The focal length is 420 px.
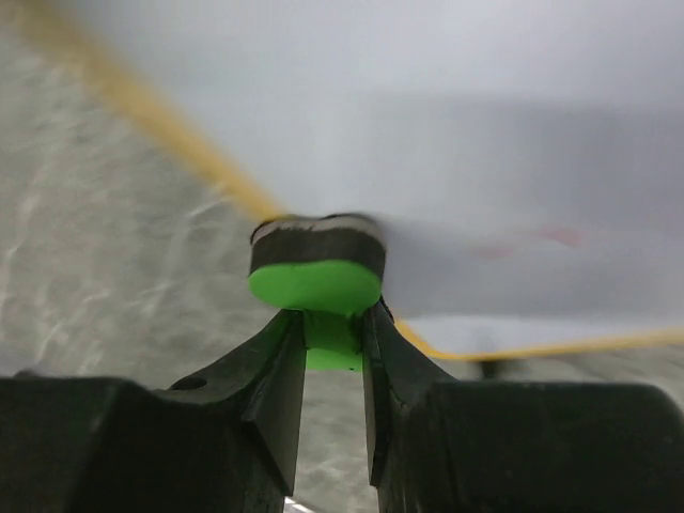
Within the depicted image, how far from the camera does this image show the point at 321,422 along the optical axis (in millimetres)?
311

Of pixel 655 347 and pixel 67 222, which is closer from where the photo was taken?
pixel 655 347

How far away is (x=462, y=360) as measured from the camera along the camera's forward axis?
0.827 feet

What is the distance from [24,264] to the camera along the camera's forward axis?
367 mm

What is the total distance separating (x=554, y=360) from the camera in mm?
235

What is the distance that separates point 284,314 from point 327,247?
2.7 cm

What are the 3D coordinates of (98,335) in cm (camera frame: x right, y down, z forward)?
(-22.1, 7.1, 36.5)

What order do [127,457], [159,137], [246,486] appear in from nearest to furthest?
[127,457]
[246,486]
[159,137]

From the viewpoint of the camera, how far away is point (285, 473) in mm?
101

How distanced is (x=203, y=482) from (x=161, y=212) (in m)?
0.271

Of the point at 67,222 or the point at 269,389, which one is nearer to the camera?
the point at 269,389

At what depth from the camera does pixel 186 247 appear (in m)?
0.297

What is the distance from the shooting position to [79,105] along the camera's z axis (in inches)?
11.23

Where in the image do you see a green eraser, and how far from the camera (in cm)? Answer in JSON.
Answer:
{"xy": [316, 283], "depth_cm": 11.6}

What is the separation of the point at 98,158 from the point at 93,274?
10.0 cm

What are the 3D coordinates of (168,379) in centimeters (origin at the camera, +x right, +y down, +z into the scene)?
(-15.5, 10.6, 35.3)

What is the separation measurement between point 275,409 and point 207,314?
0.800 feet

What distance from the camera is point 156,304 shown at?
12.86 inches
